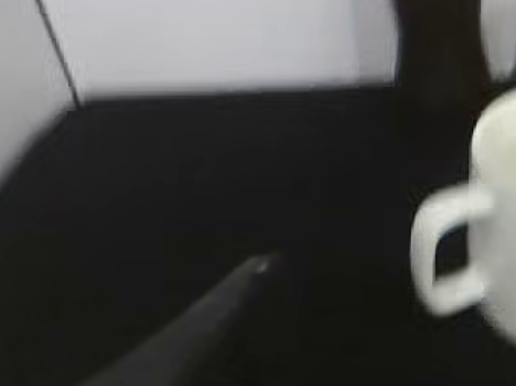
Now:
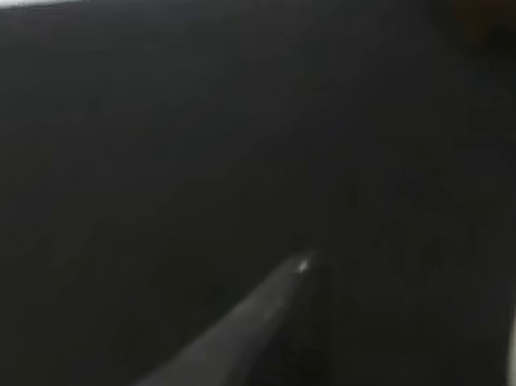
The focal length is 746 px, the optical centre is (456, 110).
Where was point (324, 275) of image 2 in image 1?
on the gripper
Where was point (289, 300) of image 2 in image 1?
on the gripper
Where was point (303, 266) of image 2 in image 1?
on the gripper
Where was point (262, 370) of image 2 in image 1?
on the gripper
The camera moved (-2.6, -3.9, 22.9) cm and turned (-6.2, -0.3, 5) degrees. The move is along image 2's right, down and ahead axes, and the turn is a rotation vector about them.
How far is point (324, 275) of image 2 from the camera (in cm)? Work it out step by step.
Same point in image 1: it moves with the camera, so can't triangulate
Estimated depth ≈ 11.6 cm
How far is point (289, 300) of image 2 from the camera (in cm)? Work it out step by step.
Same point in image 1: it moves with the camera, so can't triangulate
Estimated depth ≈ 9.9 cm
